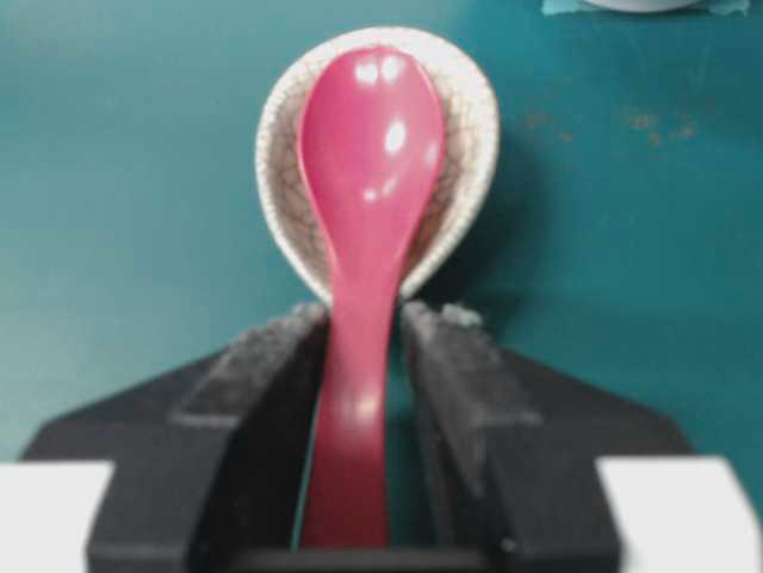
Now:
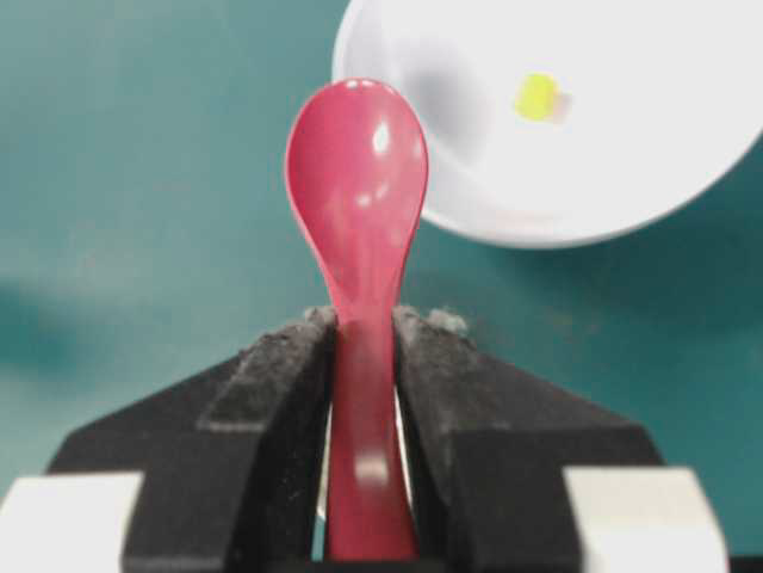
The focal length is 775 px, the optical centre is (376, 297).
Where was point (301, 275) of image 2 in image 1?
[304, 47]
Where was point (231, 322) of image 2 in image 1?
[203, 86]
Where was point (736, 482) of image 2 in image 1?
out of view
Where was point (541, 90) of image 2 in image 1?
out of view
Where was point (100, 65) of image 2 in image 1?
out of view
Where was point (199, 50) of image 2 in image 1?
out of view
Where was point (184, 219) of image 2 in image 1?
out of view
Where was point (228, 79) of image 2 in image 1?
out of view
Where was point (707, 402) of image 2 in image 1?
out of view
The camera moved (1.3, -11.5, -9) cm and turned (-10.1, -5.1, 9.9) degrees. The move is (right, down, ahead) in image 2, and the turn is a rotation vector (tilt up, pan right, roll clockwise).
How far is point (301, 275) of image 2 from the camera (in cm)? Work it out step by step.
Same point in image 1: (304, 47)
Lens distortion: small
Corrected for the turn = (304, 47) rotated by (10.1, 5.1, -9.9) degrees = (313, -100)
Disparity in y = -100 − 275 = -375 px
Pixels from centre = -100 − 297 = -397 px
Depth = (focal length × move down − pixels from centre × move ahead) / disparity = (775 × (-11.5) − (-397) × (-9)) / (-375) = (-8912.5 − 3573) / (-375) = -12485.5 / (-375) = 33.3 cm
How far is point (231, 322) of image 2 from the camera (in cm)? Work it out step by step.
Same point in image 1: (203, 86)
Lens distortion: small
Corrected for the turn = (203, 86) rotated by (10.1, 5.1, -9.9) degrees = (218, -34)
Disparity in y = -34 − 322 = -356 px
Pixels from centre = -34 − 297 = -331 px
Depth = (focal length × move down − pixels from centre × move ahead) / disparity = (775 × (-11.5) − (-331) × (-9)) / (-356) = (-8912.5 − 2979) / (-356) = -11891.5 / (-356) = 33.4 cm
